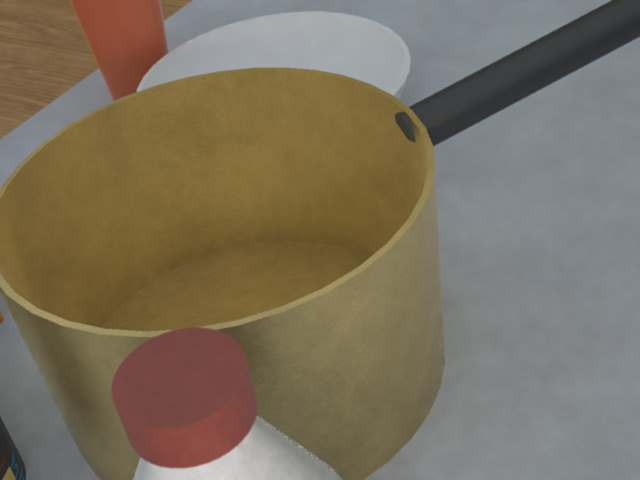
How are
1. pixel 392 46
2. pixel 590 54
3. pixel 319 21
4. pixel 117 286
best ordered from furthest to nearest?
pixel 319 21
pixel 392 46
pixel 117 286
pixel 590 54

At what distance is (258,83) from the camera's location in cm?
50.7

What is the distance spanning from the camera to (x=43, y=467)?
463mm

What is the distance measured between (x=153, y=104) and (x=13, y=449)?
0.610 ft

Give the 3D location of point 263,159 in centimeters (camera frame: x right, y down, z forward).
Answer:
(-3.1, -4.4, 53.6)

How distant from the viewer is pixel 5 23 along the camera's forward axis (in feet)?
8.795

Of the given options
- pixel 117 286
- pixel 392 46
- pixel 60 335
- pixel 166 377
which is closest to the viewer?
pixel 166 377

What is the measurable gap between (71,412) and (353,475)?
0.125 meters

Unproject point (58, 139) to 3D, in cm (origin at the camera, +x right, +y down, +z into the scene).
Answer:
(-12.9, -5.0, 47.9)

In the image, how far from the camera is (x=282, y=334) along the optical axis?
0.359 m

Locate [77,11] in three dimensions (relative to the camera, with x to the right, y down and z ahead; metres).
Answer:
(-0.168, -0.158, 0.672)

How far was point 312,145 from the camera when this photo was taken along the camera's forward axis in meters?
0.521

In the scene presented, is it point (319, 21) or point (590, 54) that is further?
point (319, 21)

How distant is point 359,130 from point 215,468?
305mm

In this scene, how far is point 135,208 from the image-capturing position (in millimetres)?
530

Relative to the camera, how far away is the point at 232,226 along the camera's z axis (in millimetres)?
562

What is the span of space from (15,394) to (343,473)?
190 millimetres

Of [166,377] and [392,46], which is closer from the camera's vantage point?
[166,377]

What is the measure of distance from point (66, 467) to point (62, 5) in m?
2.463

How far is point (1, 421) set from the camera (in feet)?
1.432

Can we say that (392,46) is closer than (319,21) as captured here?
Yes

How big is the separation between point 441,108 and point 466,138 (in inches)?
7.51

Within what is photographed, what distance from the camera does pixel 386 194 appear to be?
50.4 centimetres
